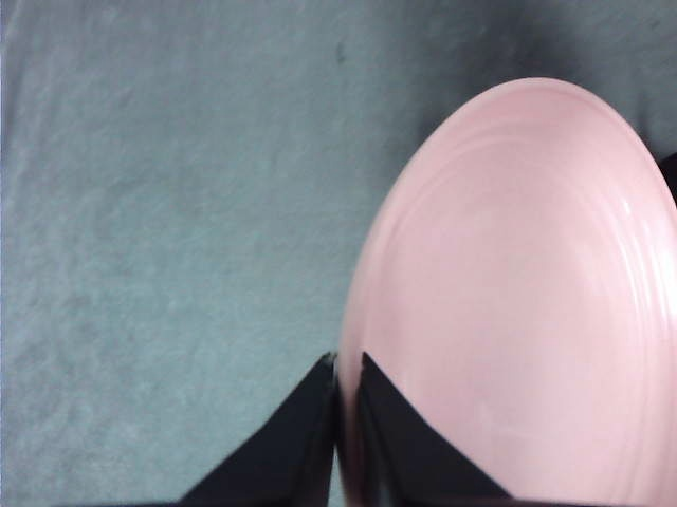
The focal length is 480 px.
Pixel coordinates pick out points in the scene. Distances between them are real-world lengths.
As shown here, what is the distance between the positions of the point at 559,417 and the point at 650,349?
6.5 centimetres

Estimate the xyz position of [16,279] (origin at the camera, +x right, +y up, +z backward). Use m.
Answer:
(-0.302, -0.023, -0.442)

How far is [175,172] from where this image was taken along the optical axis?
1.364 ft

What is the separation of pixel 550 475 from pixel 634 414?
0.191 ft

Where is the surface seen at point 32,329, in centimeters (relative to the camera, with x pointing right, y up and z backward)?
(-28.3, -6.8, -43.5)

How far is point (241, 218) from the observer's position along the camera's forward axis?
15.79 inches

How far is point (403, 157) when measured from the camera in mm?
378

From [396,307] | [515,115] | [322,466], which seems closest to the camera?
[322,466]

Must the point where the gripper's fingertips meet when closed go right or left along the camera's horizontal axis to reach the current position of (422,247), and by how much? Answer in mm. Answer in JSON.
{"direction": "right", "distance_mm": 26}

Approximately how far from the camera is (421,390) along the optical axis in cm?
16.5

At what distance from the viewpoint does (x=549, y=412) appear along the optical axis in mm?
195

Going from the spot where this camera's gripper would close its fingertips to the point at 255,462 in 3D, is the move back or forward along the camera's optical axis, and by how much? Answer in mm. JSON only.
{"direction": "back", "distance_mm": 47}

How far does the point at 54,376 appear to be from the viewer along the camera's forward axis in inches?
16.81

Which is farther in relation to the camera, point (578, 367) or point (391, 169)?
point (391, 169)

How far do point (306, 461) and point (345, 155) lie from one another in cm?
32.8

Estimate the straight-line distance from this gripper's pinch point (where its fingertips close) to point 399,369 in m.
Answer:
0.039

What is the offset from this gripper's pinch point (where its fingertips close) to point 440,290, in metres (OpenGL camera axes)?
(0.033, 0.016, -0.052)

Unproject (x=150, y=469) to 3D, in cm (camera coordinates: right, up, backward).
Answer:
(-16.3, -18.0, -40.3)

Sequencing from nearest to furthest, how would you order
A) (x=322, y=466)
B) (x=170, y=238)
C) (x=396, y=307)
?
1. (x=322, y=466)
2. (x=396, y=307)
3. (x=170, y=238)

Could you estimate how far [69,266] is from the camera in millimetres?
432

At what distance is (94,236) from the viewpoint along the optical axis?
42.8 centimetres

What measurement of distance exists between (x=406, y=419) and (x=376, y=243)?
0.072 m

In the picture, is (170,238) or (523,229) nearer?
(523,229)

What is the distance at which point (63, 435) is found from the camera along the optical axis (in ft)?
1.381

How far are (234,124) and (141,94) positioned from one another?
0.309 ft

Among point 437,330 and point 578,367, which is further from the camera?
point 578,367

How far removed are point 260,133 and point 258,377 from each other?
0.662ft
